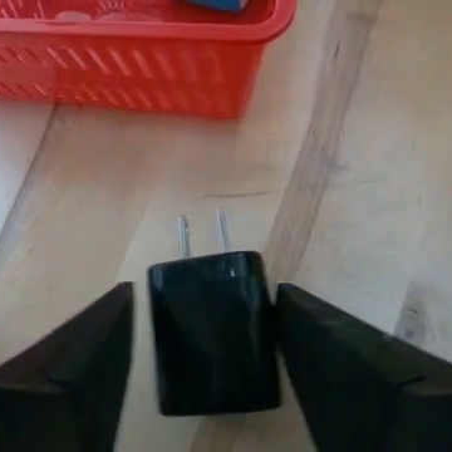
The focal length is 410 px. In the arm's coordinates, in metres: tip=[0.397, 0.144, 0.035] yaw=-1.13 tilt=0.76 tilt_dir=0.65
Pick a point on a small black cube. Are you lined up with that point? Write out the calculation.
Small black cube: at (212, 333)
Going straight down, the gripper lands at: (206, 300)
Error right in the image ≈ 0.001 m
Error up in the image ≈ -0.009 m
Image right, in the arm's axes = (cos(yaw), sin(yaw)) = (cos(-1.13), sin(-1.13)) = (0.427, -0.904)
Image up, in the arm's axes = (-sin(yaw), cos(yaw)) = (0.904, 0.427)
Move = error right · image right + error up · image up = 0.001 · (0.427, -0.904) + (-0.009) · (0.904, 0.427) = (-0.008, -0.005) m
Goal = tip + move = (0.397, 0.144) + (-0.008, -0.005) = (0.389, 0.139) m
Length of the move = √((-0.008)² + (-0.005)²) = 0.009 m
Lined up (within 0.02 m)? 0.009 < 0.02, so yes
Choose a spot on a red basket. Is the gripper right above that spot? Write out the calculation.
Red basket: at (53, 57)
Going straight down, the gripper lands at: (206, 300)
Error right in the image ≈ -0.044 m
Error up in the image ≈ 0.076 m
Image right, in the arm's axes = (cos(yaw), sin(yaw)) = (cos(-1.13), sin(-1.13)) = (0.427, -0.904)
Image up, in the arm's axes = (-sin(yaw), cos(yaw)) = (0.904, 0.427)
Move = error right · image right + error up · image up = -0.044 · (0.427, -0.904) + 0.076 · (0.904, 0.427) = (0.050, 0.072) m
Goal = tip + move = (0.397, 0.144) + (0.050, 0.072) = (0.447, 0.216) m
Length of the move = √(0.050² + 0.072²) = 0.088 m
Lined up (within 0.02 m)? 0.088 ≥ 0.02, so no
